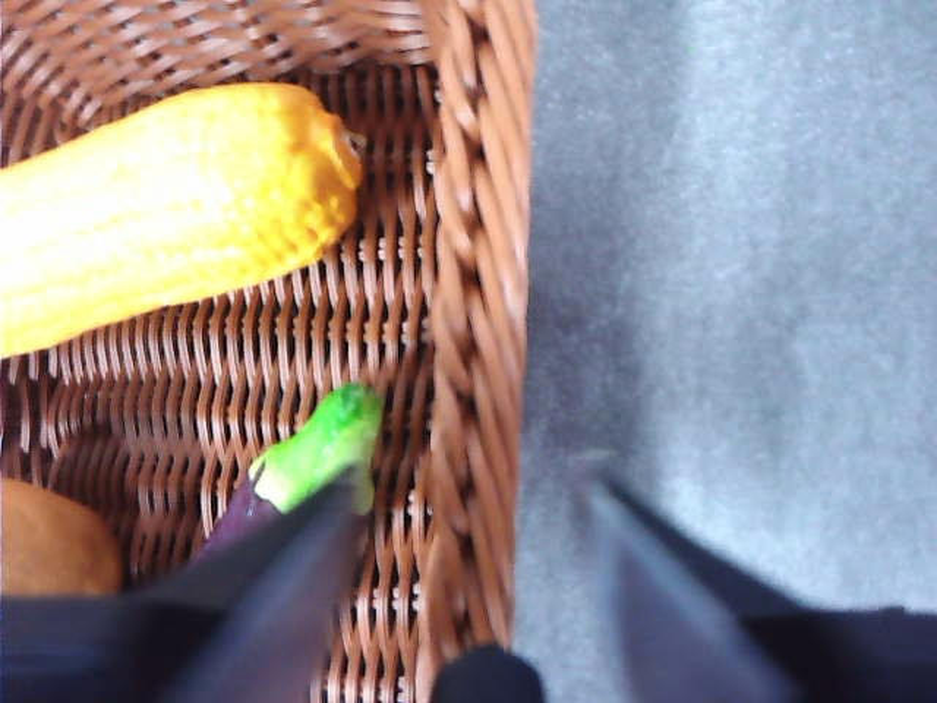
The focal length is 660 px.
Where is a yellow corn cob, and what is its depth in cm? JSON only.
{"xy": [213, 191], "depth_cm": 13.2}
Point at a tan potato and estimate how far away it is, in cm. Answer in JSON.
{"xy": [60, 548], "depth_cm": 15.2}
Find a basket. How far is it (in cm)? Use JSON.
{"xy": [141, 418], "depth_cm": 18.7}
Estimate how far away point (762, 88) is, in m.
0.153
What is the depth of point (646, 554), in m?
0.098
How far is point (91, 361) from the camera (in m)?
0.194
